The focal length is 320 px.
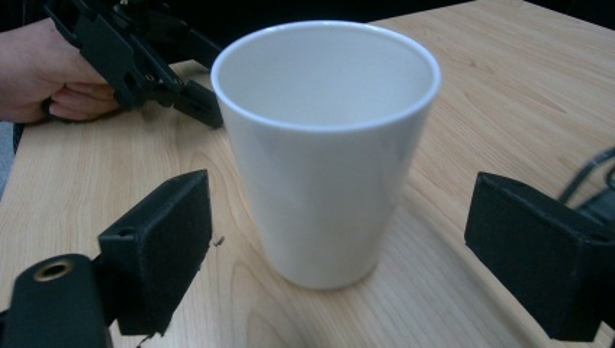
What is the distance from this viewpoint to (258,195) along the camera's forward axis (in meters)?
0.113

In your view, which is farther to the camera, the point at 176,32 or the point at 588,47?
the point at 588,47

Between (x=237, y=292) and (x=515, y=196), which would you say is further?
(x=237, y=292)

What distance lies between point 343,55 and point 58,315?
0.393ft

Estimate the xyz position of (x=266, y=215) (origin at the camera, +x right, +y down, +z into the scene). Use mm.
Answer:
(-16, 16, 121)

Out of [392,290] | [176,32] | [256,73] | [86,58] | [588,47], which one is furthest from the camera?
[588,47]

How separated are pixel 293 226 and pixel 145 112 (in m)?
0.213

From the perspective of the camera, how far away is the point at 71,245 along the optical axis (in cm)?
17.6

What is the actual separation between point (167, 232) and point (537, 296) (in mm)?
84

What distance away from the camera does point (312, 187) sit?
0.316 ft

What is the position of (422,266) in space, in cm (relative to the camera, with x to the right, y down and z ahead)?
(6.0, 4.8, 16.2)

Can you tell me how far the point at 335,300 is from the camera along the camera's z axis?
0.495 ft

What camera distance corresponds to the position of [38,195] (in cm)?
20.4

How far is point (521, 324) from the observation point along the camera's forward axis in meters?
0.141

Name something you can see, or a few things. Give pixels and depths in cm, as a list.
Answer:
- cup (327, 145): 8.1 cm

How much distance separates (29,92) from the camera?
22.3 centimetres

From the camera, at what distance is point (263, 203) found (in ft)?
0.379

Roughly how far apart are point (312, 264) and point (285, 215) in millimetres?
35
